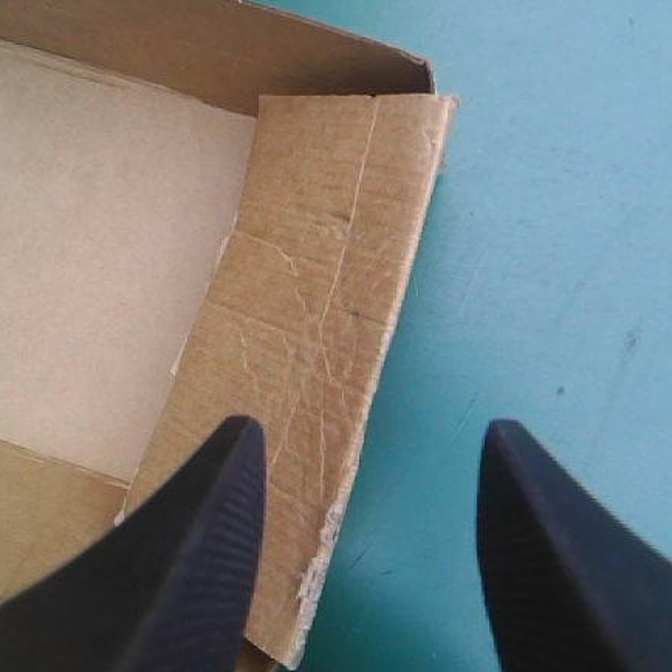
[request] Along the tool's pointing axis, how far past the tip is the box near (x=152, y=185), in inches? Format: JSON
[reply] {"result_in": 9.0}
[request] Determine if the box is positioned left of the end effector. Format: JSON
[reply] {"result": true}
